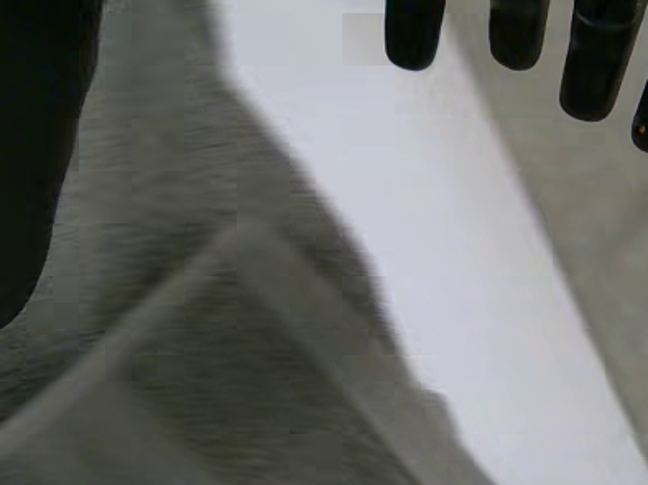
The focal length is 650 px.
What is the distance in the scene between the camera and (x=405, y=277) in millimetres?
433

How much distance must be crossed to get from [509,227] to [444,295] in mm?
224

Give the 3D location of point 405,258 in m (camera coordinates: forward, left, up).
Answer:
(0.447, -0.057, -0.012)

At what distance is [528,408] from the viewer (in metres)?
0.46

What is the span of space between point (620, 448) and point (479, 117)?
40.2cm

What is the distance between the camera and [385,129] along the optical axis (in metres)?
0.55

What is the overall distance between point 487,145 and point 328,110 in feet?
1.05

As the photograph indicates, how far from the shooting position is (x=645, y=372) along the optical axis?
1.934 ft

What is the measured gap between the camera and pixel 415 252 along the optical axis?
0.46 metres

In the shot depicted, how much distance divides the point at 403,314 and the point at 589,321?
0.32 m

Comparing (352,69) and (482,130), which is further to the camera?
(482,130)

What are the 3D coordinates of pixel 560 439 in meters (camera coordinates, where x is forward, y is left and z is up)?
(0.473, -0.181, -0.152)

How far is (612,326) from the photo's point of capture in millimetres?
619

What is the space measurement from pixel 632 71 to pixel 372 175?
344 millimetres

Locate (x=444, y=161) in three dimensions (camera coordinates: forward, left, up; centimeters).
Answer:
(61.4, -11.5, 7.6)

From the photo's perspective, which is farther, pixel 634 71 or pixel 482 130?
pixel 482 130

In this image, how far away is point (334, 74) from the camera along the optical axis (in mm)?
530

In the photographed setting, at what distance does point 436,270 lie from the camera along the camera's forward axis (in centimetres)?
47.2

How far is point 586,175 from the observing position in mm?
664

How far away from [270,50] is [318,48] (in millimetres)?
77

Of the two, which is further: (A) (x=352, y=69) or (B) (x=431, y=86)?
(B) (x=431, y=86)
